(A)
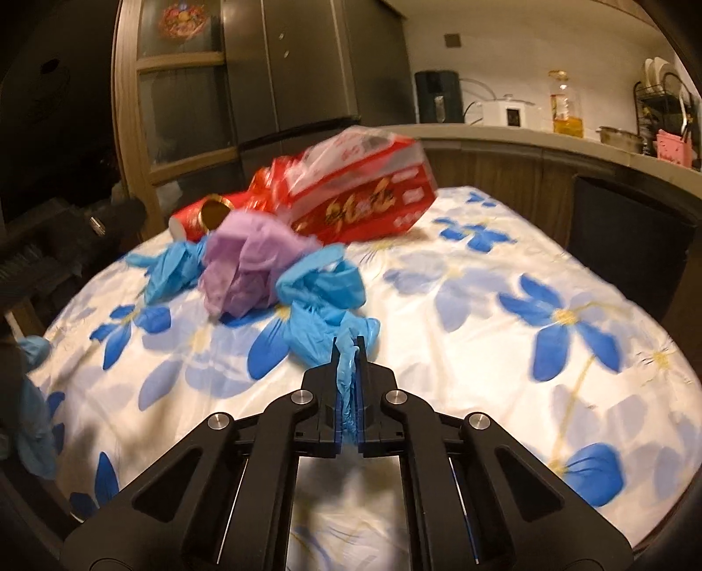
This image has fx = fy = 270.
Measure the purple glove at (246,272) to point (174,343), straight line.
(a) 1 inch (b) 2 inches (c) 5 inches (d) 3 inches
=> d
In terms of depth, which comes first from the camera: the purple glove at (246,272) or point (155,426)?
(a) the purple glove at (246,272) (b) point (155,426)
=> b
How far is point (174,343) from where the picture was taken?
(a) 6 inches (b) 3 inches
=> a
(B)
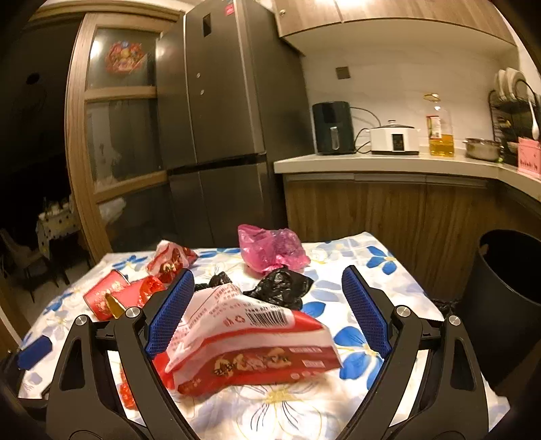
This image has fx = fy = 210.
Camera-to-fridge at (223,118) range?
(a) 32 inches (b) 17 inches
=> a
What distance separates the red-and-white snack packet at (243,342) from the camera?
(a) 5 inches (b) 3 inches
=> a
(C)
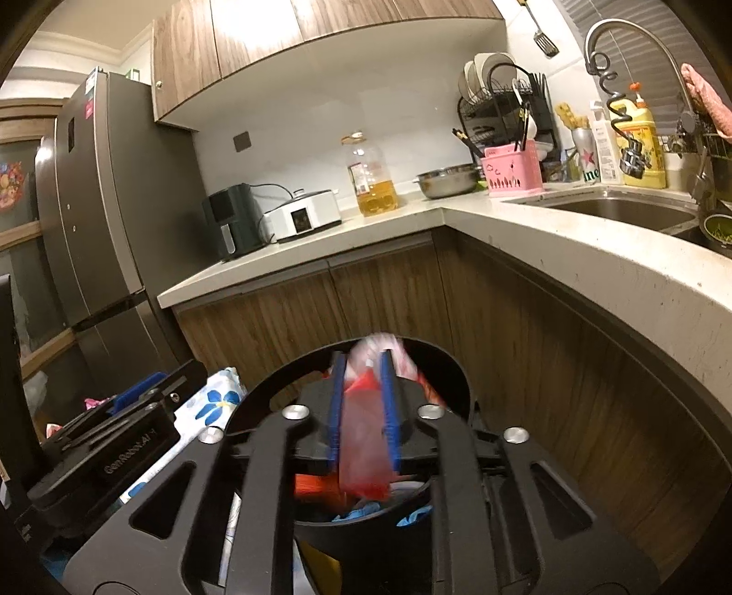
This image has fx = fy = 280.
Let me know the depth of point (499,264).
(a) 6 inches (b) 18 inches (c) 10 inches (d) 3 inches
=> b
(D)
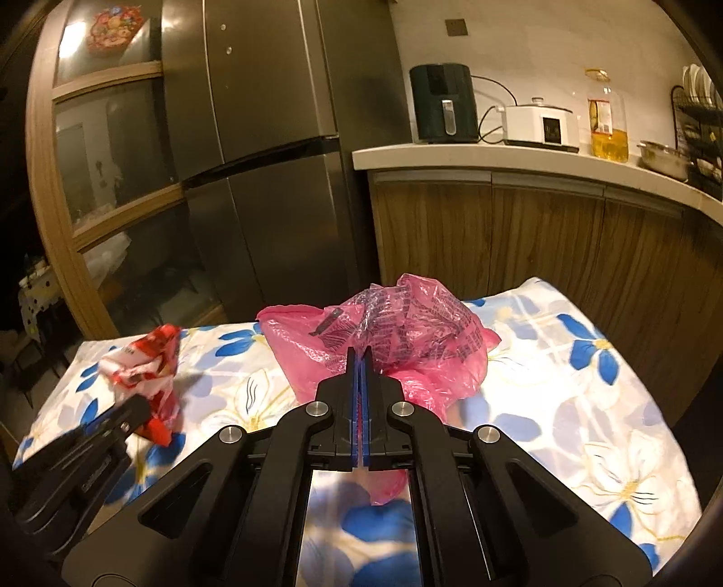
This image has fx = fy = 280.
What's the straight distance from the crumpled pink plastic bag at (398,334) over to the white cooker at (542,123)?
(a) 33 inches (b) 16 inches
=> a
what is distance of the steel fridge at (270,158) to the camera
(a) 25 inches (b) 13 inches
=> a
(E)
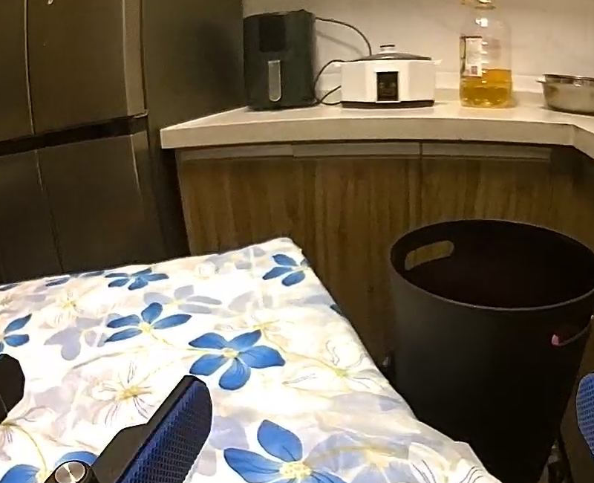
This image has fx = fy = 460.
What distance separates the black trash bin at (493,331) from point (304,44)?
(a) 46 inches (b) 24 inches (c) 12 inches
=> a
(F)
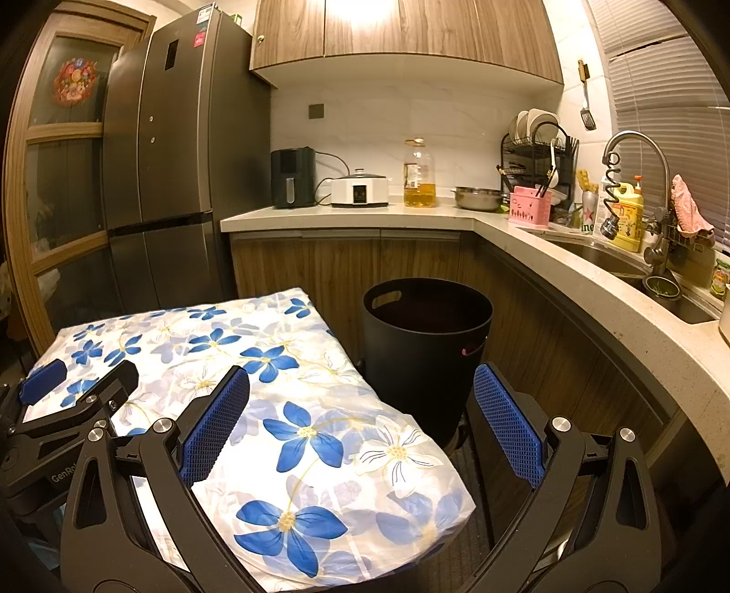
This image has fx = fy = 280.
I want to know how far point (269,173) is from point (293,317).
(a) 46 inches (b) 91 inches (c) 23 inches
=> a
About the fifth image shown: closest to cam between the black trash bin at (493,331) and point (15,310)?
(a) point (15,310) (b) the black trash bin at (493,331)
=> b
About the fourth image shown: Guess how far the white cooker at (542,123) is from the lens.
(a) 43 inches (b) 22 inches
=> b
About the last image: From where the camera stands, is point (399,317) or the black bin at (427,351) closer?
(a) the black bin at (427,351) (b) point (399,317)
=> a
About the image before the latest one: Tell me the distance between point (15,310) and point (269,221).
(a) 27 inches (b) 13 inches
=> a
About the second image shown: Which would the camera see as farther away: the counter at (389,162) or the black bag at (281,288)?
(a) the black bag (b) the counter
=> b
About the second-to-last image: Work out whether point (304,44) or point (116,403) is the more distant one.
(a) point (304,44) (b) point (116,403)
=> a
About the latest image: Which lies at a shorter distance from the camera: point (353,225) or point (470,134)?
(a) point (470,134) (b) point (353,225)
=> b
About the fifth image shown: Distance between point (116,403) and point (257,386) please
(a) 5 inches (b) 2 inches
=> a
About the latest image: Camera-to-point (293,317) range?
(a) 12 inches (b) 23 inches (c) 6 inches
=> b
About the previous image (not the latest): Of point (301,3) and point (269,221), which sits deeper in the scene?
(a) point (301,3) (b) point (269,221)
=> a
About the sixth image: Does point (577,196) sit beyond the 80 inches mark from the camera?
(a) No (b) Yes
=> a
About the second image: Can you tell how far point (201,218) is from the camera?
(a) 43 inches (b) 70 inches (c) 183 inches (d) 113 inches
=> a
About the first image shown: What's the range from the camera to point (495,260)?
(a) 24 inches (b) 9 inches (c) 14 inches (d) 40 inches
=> b
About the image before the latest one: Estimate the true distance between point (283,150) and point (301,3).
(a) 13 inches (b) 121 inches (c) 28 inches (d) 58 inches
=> c
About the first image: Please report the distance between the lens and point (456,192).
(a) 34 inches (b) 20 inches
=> b
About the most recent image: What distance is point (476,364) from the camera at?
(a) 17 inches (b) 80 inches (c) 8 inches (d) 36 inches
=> a
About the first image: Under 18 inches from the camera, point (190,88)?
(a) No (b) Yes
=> a
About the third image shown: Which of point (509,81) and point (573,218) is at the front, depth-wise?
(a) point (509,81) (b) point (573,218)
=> b
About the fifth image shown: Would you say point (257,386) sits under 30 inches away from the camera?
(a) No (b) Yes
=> b
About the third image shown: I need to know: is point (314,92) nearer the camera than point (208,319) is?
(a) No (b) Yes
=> a
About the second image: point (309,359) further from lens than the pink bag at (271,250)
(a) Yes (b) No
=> b
